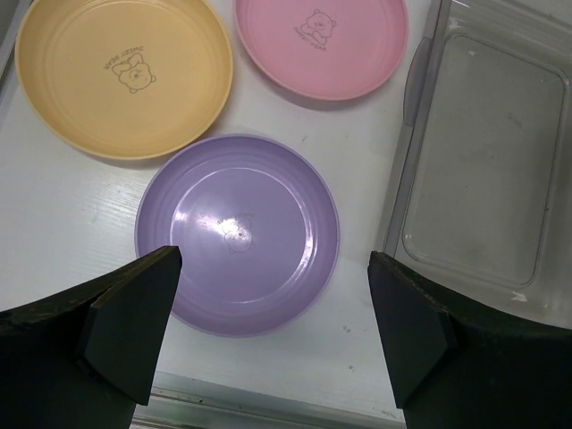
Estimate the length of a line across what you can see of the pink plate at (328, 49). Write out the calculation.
Real size ≈ 18.1 cm
Edges: (247, 50), (404, 50)
Size in pixels = 404 − 247 = 157 px
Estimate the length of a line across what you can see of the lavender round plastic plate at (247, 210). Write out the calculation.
Real size ≈ 19.8 cm
Edges: (188, 147), (291, 319)
Size in pixels = √((291 − 188)² + (319 − 147)²) = 200 px
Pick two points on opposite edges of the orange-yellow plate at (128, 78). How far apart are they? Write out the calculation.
Real size ≈ 19.5 cm
Edges: (20, 79), (231, 79)
Size in pixels = 231 − 20 = 211 px
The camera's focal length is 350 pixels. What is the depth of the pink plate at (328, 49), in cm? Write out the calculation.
Distance = focal length × real size ÷ size in pixels = 350 × 18.1 ÷ 157 = 40.4 cm
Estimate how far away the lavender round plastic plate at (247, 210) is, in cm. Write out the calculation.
Distance = focal length × real size ÷ size in pixels = 350 × 19.8 ÷ 200 = 34.6 cm
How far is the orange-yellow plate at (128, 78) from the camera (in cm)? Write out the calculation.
Distance = focal length × real size ÷ size in pixels = 350 × 19.5 ÷ 211 = 32.3 cm
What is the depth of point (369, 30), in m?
0.41
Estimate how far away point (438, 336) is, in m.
0.08
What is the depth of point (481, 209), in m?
0.42
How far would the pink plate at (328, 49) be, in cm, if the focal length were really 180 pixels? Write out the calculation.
Distance = focal length × real size ÷ size in pixels = 180 × 18.1 ÷ 157 = 20.8 cm
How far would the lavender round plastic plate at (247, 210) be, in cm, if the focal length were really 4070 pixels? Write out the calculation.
Distance = focal length × real size ÷ size in pixels = 4070 × 19.8 ÷ 200 = 402.9 cm
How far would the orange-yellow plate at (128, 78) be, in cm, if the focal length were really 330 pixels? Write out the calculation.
Distance = focal length × real size ÷ size in pixels = 330 × 19.5 ÷ 211 = 30.5 cm
